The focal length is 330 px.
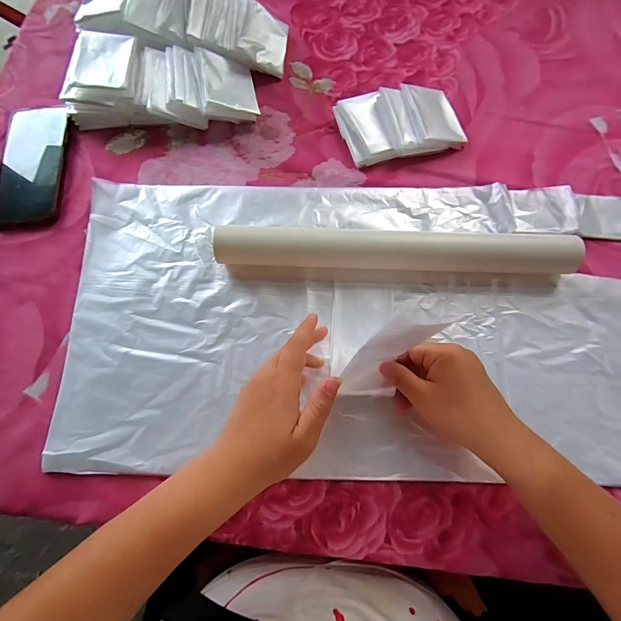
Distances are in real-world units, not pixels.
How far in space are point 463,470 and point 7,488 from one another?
420 mm

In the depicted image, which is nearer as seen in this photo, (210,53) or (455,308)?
(455,308)

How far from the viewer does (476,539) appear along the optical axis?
0.288 metres

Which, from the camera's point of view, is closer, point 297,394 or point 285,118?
point 297,394

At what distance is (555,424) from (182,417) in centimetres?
35.3

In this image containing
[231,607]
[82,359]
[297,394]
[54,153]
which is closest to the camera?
[297,394]

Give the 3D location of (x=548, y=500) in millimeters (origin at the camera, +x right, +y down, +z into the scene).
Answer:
(160, 128, 224)

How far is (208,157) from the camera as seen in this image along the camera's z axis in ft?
1.301

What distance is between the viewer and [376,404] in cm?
32.2

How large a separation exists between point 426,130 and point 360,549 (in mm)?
433

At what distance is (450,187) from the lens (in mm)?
384

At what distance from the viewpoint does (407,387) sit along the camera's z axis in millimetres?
281

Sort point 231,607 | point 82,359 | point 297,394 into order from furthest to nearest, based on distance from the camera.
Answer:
point 82,359 > point 231,607 > point 297,394

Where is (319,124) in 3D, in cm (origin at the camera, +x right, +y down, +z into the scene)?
(1.1, -22.9, 41.0)

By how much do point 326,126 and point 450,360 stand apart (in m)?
0.317

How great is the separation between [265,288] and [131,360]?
0.152 m

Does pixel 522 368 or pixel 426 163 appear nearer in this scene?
pixel 522 368

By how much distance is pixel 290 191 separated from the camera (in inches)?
15.05

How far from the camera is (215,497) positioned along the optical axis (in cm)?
22.9

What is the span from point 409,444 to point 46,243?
434mm

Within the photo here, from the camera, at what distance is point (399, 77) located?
42.9cm

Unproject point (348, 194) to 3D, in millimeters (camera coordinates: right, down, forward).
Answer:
(44, -133, 382)

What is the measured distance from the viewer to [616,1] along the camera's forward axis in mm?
454
